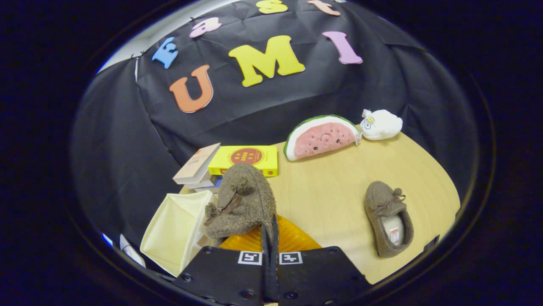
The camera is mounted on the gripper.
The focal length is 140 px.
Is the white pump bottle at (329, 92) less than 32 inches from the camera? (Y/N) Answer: I can't tell, because I don't see any white pump bottle.
how far away is the surface at (332, 90) from the camera in this shot Answer: about 25.3 inches
Please report the distance between the lens and the surface at (188, 195). Answer: about 11.1 inches
If I'm looking through this camera, how far away is the watermelon plush at (320, 138)? Answer: about 18.7 inches
Let me know the depth of the table at (335, 191). Answer: about 13.8 inches
